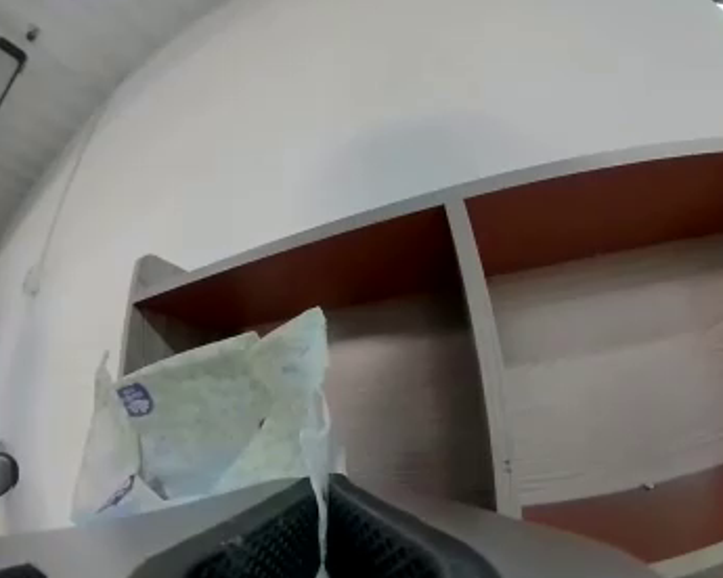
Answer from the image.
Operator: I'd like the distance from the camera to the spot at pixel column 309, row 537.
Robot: Estimated at 3.5 in.
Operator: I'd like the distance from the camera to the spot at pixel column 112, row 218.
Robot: Estimated at 25.8 in.
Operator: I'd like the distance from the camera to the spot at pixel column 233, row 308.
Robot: Estimated at 12.2 in.
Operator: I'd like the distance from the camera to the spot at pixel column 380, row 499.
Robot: Estimated at 3.4 in.
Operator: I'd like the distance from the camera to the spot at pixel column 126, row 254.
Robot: Estimated at 22.2 in.
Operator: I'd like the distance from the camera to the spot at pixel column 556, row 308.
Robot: Estimated at 10.5 in.
